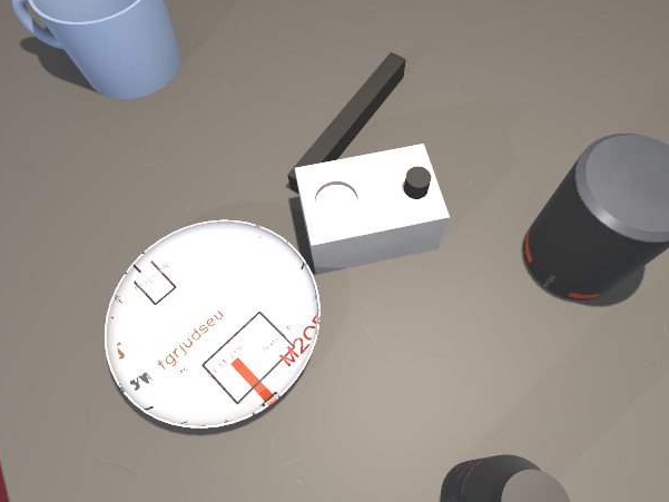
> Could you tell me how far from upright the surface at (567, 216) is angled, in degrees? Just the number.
0
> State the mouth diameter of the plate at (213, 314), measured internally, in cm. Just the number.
14.6
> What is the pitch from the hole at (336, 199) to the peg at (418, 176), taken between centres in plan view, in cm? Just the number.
5.6
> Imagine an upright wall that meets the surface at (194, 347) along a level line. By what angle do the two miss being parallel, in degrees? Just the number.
90
